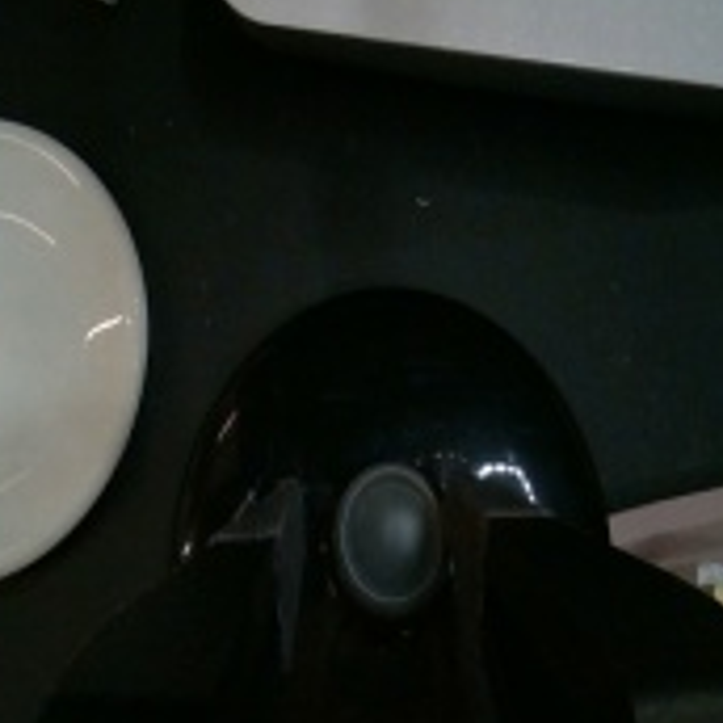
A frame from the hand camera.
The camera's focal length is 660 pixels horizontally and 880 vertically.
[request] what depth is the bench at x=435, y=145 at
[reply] ~21.3 centimetres
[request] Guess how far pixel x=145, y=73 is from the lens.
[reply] ~21.0 centimetres
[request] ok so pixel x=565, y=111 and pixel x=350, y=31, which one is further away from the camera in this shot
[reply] pixel x=565, y=111
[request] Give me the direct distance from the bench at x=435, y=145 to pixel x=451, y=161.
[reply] ~0.7 centimetres
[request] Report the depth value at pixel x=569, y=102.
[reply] ~22.0 centimetres
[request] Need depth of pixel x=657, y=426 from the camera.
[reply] ~19.7 centimetres
